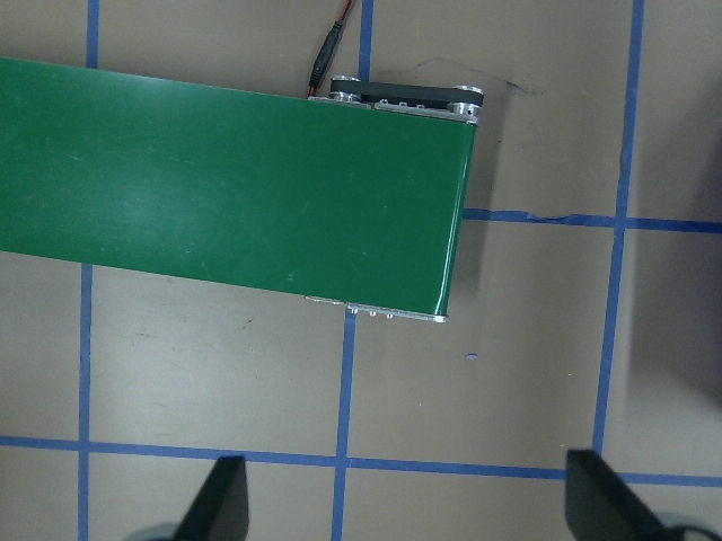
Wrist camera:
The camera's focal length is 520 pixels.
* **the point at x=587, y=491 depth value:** 131 millimeters
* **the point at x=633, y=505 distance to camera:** 113 millimeters
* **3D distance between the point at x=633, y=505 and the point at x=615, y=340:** 418 millimeters
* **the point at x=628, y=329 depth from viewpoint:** 491 millimeters
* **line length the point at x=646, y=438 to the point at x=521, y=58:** 379 millimeters
